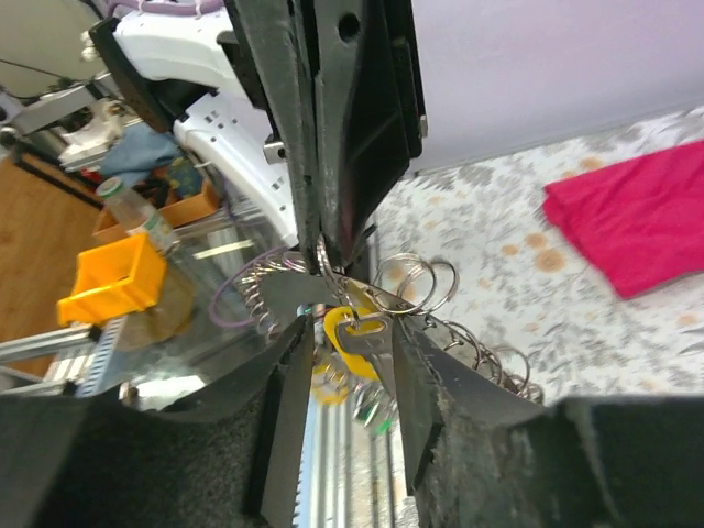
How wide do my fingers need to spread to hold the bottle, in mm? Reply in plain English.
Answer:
I'd estimate 63mm.
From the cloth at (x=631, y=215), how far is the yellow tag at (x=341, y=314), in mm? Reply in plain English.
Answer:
Around 543mm, point to point.
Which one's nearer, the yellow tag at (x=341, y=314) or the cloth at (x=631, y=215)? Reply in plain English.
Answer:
the yellow tag
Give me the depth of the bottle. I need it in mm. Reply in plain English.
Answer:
771mm from the camera.
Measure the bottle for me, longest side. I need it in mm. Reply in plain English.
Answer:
I'd put the bottle at 162mm.
